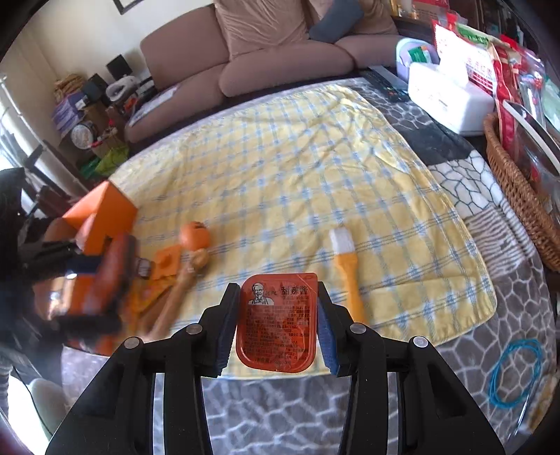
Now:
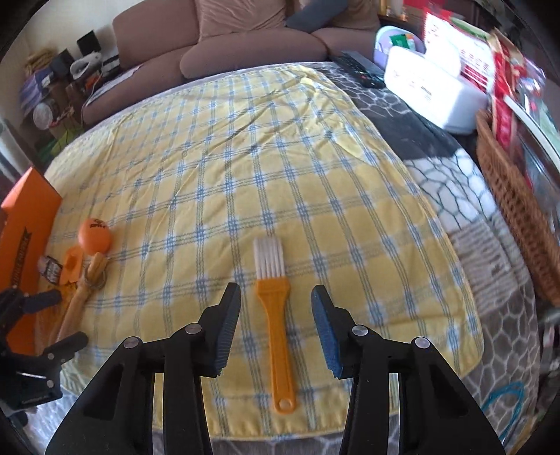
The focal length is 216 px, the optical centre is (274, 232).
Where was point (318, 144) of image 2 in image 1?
[364, 158]
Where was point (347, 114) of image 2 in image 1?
[382, 131]
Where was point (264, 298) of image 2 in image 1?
[342, 267]
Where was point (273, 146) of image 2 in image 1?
[332, 162]
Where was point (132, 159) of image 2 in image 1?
[210, 174]
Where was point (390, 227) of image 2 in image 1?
[420, 216]
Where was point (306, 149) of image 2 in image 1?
[356, 163]
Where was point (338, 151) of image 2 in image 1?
[380, 163]
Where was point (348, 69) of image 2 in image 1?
[377, 85]
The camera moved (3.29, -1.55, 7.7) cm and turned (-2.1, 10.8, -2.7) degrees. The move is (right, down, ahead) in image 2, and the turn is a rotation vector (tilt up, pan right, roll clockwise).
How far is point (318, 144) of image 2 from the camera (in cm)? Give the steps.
Match in image 1: (364, 158)
Lens distortion: too large to triangulate
Depth by eye ≈ 21.6 cm
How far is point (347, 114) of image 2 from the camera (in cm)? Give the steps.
Match in image 1: (382, 131)
Lens distortion: too large to triangulate
Depth by eye ≈ 24.4 cm
